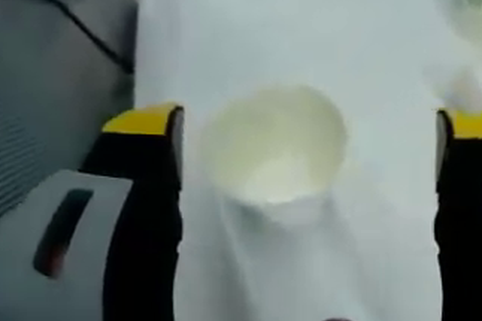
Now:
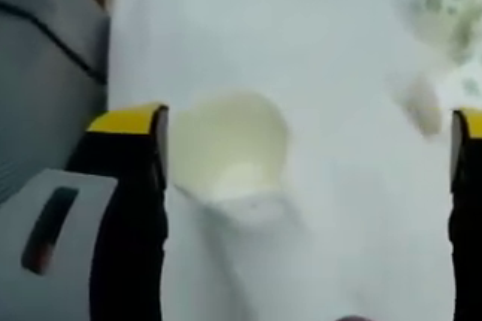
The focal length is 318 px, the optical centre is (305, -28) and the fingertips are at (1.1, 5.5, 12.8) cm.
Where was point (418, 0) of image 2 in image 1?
out of view
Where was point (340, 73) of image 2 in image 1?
[381, 66]
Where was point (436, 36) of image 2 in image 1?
[476, 32]
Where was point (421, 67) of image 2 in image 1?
[466, 62]
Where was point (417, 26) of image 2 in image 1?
[458, 21]
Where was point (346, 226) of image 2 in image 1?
[384, 224]
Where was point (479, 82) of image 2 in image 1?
out of view
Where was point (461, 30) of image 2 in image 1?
out of view
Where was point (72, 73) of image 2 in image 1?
[97, 60]
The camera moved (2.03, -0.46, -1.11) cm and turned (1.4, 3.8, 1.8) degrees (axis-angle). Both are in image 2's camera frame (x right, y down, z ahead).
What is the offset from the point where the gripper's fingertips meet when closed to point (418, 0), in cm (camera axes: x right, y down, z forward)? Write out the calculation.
Match in image 1: out of view, so can't triangulate
Estimated depth ≈ 32.0 cm
Right of the camera ≈ 12.0 cm
Down from the camera ≈ 3.0 cm
From the fingertips = (right, down, depth) - fingertips = (12.0, 3.0, 32.0) - (1.1, 5.5, 12.8) = (10.9, -2.5, 19.2) cm
Between the fingers? no
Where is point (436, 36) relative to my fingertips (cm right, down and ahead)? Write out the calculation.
Match in image 1: (476, 32)
Lens distortion: too large to triangulate
Estimated depth ≈ 31.1 cm
Right of the camera ≈ 13.9 cm
Down from the camera ≈ 6.8 cm
From the fingertips = (right, down, depth) - fingertips = (13.9, 6.8, 31.1) - (1.1, 5.5, 12.8) = (12.8, 1.3, 18.3) cm
Between the fingers? no
